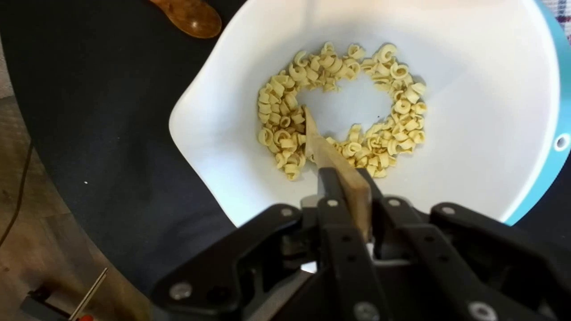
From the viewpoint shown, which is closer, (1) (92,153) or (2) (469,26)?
(2) (469,26)

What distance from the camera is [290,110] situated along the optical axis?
36.6cm

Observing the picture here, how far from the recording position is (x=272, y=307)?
116mm

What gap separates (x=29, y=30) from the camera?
0.385m

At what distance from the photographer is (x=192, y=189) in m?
0.455

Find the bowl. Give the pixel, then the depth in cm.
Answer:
(482,111), 32.3 cm

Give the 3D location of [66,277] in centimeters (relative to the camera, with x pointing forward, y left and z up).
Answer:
(141.1, 95.2, -49.9)

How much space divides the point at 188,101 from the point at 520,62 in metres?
0.271

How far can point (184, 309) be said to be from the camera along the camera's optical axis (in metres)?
0.079

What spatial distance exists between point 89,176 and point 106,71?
0.147m

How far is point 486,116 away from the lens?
12.54 inches

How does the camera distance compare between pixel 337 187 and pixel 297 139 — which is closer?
pixel 337 187

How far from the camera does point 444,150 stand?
368 millimetres

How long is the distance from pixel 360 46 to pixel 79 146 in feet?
1.241

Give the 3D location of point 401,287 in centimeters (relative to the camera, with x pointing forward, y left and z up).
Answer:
(8.8, -3.1, -3.4)

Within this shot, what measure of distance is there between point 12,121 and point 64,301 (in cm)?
80.9

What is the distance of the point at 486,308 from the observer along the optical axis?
7.0 centimetres

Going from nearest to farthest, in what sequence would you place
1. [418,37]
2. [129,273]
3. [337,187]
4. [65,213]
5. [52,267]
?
[337,187]
[418,37]
[129,273]
[65,213]
[52,267]
